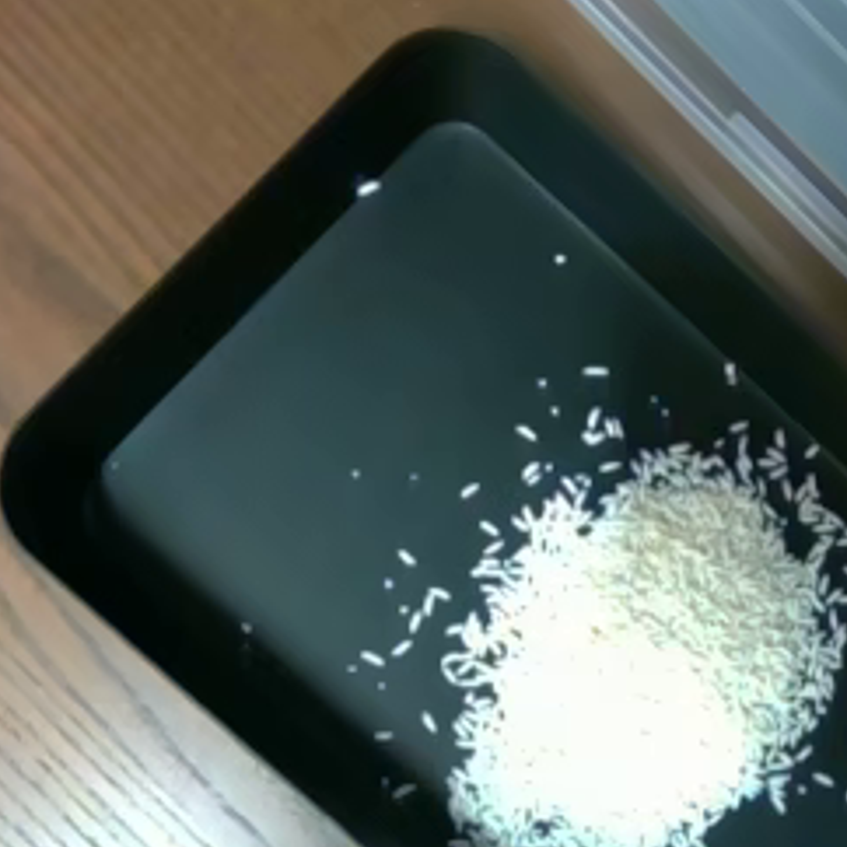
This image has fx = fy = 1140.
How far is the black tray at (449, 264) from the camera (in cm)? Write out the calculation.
Physical span ≈ 20.4 cm
Edge pixels: (343, 824), (789, 320)
Apparent span = √((789 - 343)² + (824 - 320)²) = 673 px
Depth = focal length · physical span / apparent span = 1140 · 20.4 / 673 = 34.6 cm
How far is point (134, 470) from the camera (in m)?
0.336
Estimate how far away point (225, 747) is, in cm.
33.5
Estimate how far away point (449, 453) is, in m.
0.345
